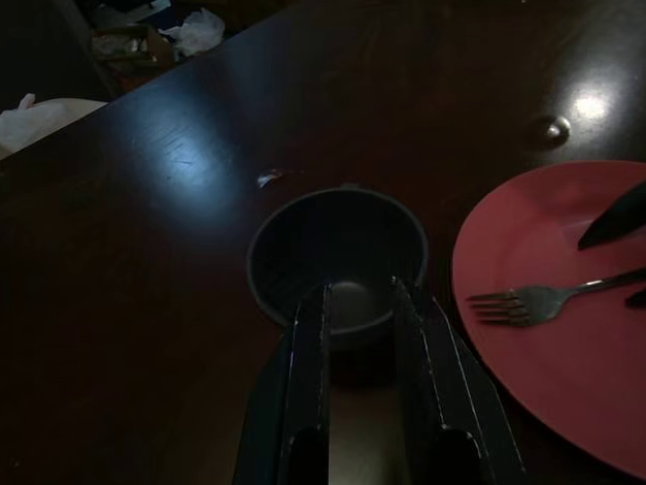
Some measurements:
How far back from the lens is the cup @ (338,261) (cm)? That's 28.0 centimeters.
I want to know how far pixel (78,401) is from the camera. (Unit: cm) It's roughly 26.7 centimeters from the lens.
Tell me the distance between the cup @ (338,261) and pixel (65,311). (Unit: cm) Somewhere around 21.3 centimeters.
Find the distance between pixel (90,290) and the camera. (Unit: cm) I'd estimate 32.8 centimeters.
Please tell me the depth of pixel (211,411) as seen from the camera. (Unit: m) That's 0.251 meters.
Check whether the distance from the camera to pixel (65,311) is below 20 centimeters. no
